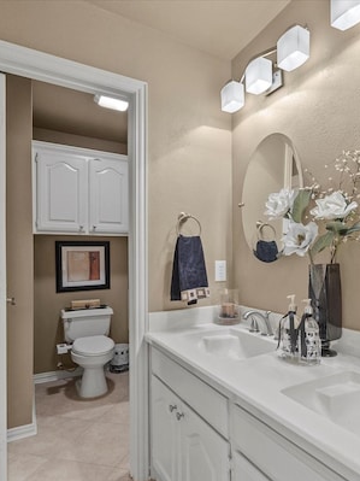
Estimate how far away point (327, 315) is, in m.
1.359
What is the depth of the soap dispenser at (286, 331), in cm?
130.1
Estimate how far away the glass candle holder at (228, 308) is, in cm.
198.1
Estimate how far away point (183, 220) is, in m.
1.960
